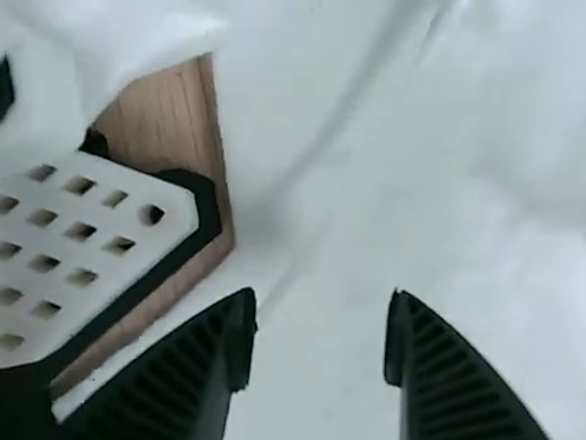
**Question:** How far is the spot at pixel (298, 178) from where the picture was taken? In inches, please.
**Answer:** About 6.4 in from the camera.

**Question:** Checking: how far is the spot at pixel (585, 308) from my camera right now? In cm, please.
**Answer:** The spot at pixel (585, 308) sits about 16.5 cm away.

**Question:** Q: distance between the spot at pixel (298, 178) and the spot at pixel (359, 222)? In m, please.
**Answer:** About 0.020 m.

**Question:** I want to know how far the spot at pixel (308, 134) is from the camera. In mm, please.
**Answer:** It's about 163 mm away.

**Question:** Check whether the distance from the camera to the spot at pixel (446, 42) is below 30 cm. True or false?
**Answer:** true

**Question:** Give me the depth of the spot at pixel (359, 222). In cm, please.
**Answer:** It's 16.4 cm away.

